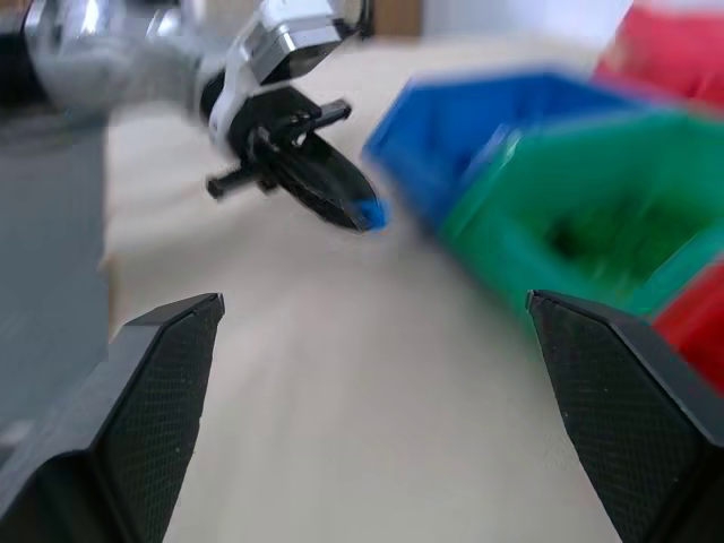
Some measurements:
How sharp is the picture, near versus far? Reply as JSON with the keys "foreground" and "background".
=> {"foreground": "fairly sharp", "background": "blurry"}
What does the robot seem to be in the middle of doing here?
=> Possibly sorting items into coloured bins
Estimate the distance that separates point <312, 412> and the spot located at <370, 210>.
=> about 5.1 inches
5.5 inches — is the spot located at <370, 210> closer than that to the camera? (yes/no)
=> no
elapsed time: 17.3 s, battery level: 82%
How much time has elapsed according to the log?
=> 17.3 s
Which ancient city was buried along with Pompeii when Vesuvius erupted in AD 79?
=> Herculaneum
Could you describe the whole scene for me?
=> Two dark gripper fingers frame a pale, smooth surface in the foreground. Another robot arm with a black gripper reaches in from the upper left, with a bit of bright blue at its tip. Blue, green and red containers or similar objects sit blurred along the right side.
